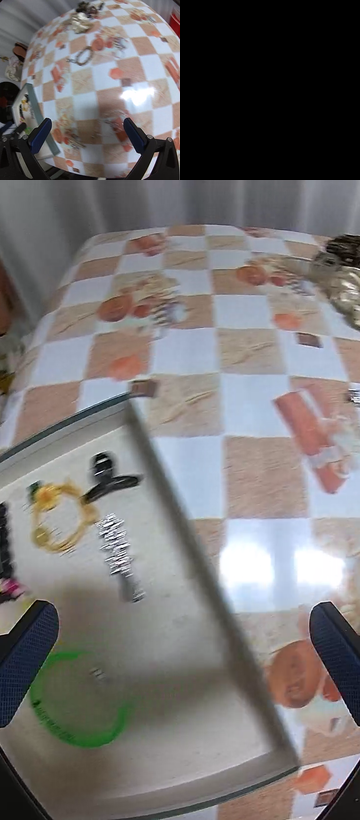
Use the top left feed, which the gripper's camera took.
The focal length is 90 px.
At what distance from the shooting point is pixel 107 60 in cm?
20.7

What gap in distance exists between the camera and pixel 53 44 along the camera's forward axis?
30.1 centimetres

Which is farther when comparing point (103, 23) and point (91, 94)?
point (103, 23)

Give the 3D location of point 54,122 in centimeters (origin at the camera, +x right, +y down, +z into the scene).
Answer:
(-11.2, 10.0, 23.5)

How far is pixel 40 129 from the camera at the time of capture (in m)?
0.07

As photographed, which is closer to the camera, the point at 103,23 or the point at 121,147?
the point at 121,147

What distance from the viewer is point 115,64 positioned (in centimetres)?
19.8

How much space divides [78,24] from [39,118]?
13.65 inches

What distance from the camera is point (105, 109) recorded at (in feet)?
0.62

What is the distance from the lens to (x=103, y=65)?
209 millimetres

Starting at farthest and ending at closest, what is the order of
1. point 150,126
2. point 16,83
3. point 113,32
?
point 16,83 > point 113,32 > point 150,126

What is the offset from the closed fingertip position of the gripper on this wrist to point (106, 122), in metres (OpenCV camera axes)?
(0.040, 0.032, 0.057)

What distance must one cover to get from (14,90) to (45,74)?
86.8cm

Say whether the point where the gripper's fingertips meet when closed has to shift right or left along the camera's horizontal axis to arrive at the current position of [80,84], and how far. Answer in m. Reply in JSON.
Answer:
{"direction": "left", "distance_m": 0.021}

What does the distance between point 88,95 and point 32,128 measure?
0.888 feet

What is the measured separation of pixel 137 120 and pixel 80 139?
5.91 inches

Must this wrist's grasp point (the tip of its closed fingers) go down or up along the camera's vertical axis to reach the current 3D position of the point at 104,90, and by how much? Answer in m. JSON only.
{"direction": "up", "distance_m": 0.042}

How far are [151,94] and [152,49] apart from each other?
126 mm

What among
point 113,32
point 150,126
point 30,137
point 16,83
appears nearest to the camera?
point 30,137

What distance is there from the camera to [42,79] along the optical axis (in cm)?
28.3

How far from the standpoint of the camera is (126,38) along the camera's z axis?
0.20 metres

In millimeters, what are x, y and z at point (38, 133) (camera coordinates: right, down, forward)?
(-52, 44, 67)

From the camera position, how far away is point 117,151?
0.526ft

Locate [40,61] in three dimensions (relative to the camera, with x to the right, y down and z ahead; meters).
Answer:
(-0.211, -0.127, 0.309)

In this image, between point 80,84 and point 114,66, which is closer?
point 114,66

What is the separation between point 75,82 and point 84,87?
0.096 ft

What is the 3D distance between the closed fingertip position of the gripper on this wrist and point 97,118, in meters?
0.07
